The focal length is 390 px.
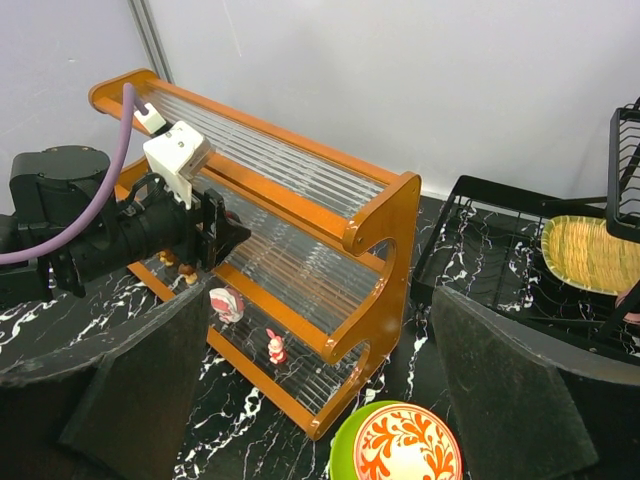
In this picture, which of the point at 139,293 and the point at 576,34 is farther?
the point at 139,293

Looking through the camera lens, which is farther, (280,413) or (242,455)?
(280,413)

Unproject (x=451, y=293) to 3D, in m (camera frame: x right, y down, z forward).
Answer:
(0.042, 0.016, 0.129)

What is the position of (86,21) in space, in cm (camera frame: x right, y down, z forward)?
(-46.1, -43.2, 75.1)

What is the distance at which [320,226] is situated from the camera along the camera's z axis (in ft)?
1.116

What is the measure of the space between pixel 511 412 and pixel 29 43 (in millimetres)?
901

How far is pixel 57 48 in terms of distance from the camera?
719 mm

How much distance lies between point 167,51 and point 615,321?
0.991 metres

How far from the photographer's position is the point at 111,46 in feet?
2.652

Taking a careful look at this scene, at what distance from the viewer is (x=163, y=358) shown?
10.4cm

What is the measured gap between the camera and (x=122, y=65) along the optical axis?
0.840 m

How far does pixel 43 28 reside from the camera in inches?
27.18

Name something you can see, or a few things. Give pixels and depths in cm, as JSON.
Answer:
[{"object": "pink rabbit", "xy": [272, 346], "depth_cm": 52.7}, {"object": "pink-and-white toy", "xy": [227, 303], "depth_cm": 56.4}, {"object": "black rack", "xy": [490, 230], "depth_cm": 73.5}]

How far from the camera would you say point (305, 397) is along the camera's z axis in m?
0.530

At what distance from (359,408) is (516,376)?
47.4 centimetres

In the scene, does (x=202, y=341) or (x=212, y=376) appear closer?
(x=202, y=341)

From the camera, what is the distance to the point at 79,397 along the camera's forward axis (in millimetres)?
69

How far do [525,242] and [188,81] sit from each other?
82.4cm
